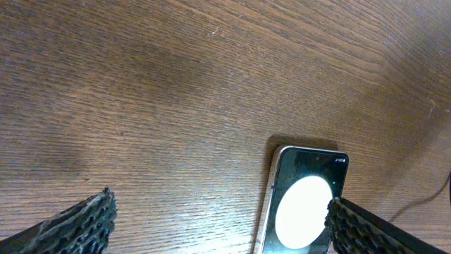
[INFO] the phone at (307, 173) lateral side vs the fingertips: right
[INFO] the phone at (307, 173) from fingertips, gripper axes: right 6.0 cm, down 3.0 cm and forward 6.3 cm
